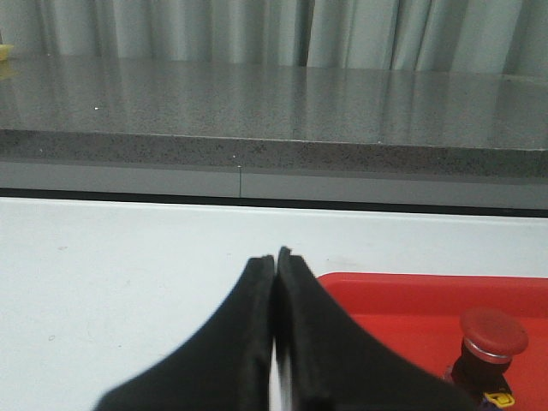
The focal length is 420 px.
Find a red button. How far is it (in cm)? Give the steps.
Location: (495, 333)
Opposite edges: (464, 334), (527, 334)
Size in the image = 527 - 464 = 63 px
True size ~ 3.8 cm
Distance from the camera = focal length * true size / size in the image = 420 * 3.8 / 63 = 25.3 cm
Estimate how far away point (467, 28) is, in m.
1.06
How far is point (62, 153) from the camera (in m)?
0.54
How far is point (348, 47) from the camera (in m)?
1.06
